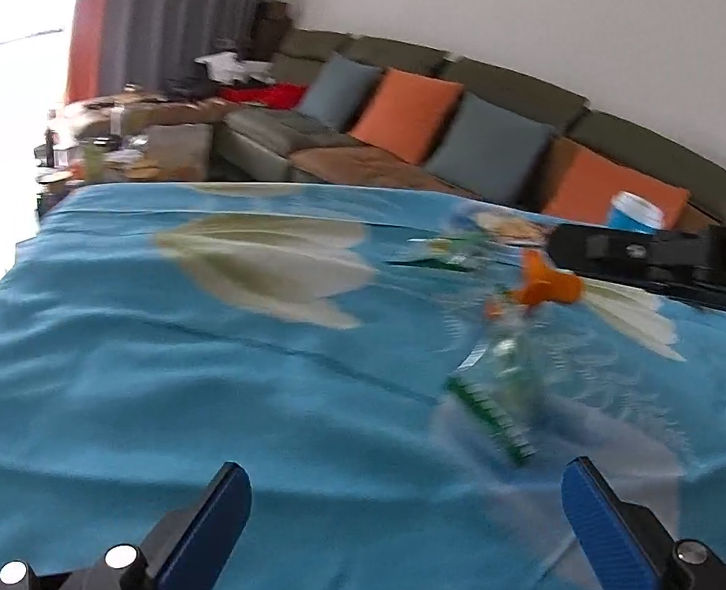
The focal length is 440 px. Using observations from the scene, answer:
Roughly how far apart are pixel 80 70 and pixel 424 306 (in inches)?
140.28

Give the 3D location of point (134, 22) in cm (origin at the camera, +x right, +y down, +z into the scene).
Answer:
(-179.2, -213.6, 252.2)

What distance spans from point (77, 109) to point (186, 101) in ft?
2.459

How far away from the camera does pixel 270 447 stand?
0.163m

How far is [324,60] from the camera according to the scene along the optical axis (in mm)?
2383

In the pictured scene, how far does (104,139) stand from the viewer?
1326mm

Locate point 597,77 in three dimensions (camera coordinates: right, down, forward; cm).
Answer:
(94.8, -95.7, 148.6)

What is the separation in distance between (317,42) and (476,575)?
9.721 ft

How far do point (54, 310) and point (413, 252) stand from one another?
247mm

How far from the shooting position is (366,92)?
2035 mm

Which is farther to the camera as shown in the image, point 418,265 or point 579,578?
point 418,265

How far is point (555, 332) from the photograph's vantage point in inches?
10.90

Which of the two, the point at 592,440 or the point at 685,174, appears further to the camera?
the point at 685,174

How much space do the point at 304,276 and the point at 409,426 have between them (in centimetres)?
12.1

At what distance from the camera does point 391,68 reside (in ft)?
6.379

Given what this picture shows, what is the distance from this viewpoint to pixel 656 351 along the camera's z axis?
28.4cm

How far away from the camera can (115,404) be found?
0.534ft

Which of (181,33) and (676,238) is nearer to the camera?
(676,238)

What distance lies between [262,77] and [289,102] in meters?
0.492

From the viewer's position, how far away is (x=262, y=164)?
75.25 inches

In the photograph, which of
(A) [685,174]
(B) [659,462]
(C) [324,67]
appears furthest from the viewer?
(C) [324,67]

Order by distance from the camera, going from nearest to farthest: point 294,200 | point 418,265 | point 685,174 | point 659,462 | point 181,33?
1. point 659,462
2. point 418,265
3. point 294,200
4. point 685,174
5. point 181,33

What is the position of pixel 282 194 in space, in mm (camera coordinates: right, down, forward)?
(-72, -91, 381)
